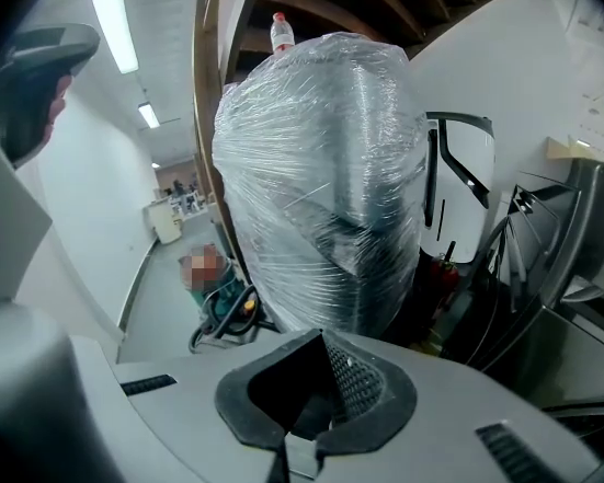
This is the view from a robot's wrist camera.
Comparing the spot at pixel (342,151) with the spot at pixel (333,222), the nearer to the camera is the spot at pixel (342,151).
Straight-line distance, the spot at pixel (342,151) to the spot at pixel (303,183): 9.1 cm.
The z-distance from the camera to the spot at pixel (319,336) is 9.2 cm.
